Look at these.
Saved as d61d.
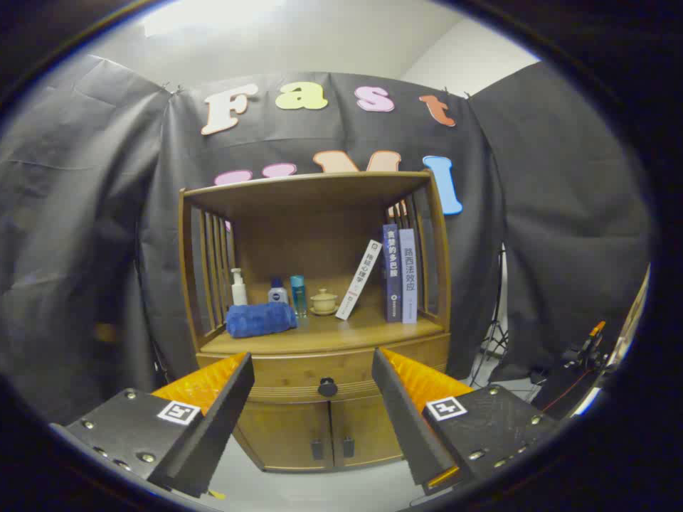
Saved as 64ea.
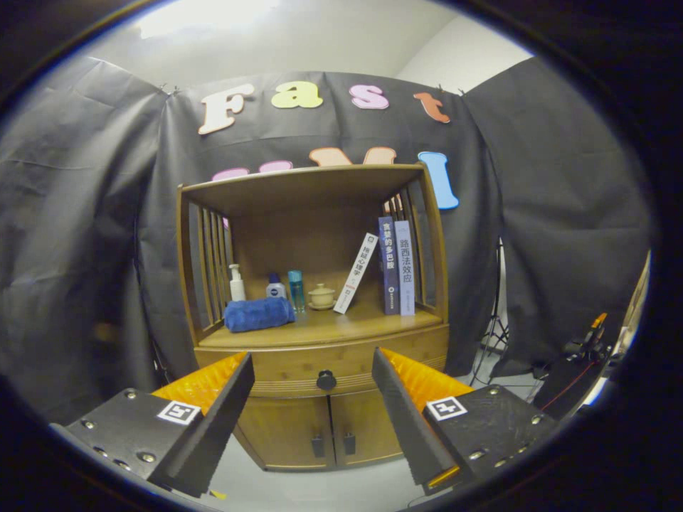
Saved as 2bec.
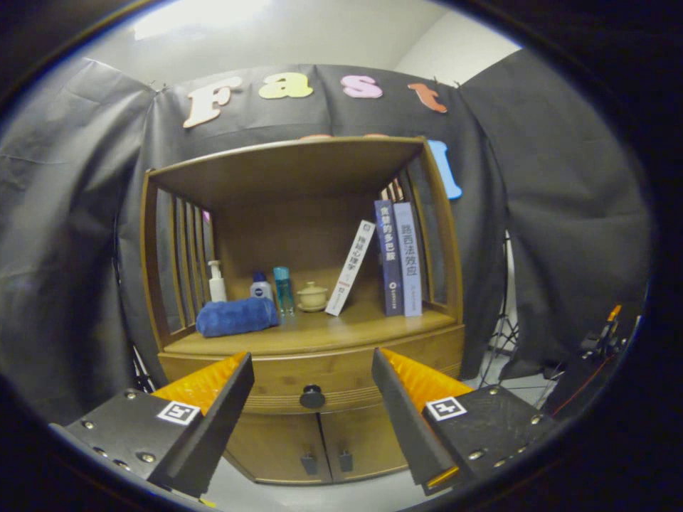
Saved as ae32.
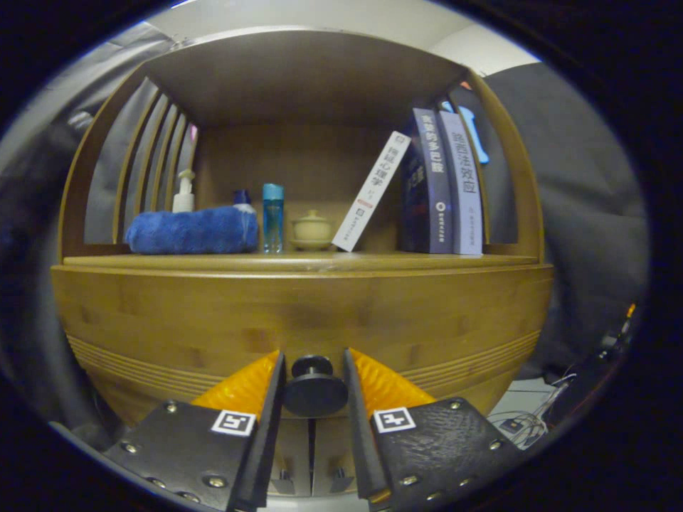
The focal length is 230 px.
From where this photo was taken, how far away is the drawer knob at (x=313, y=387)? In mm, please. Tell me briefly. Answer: 103 millimetres.
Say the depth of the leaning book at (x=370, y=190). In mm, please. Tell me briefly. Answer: Somewhere near 365 millimetres.
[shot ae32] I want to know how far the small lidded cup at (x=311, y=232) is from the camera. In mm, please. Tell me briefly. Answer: 413 millimetres, roughly.
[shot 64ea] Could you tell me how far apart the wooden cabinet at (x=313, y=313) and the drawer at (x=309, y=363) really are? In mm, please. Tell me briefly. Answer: Looks like 248 millimetres.
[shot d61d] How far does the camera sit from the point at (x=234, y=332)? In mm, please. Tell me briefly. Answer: The camera is 480 millimetres from the point at (x=234, y=332).
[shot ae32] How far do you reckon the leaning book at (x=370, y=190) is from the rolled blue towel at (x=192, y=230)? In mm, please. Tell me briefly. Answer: That's roughly 272 millimetres.
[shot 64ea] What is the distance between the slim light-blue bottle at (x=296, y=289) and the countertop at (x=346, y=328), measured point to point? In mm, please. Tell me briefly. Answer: Straight line: 256 millimetres.
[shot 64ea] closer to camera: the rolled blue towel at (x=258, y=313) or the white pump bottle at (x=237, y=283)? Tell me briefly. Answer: The rolled blue towel is nearer.
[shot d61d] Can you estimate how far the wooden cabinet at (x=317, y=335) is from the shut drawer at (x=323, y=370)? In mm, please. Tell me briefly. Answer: approx 117 millimetres
